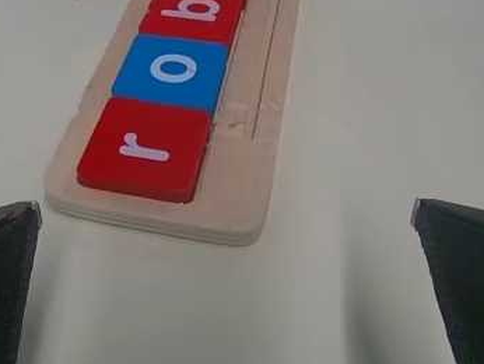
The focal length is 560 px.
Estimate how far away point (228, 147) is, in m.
0.157
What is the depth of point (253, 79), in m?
0.176
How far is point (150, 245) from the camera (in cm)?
14.4
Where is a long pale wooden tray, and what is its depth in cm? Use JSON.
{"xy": [228, 209], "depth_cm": 14.4}
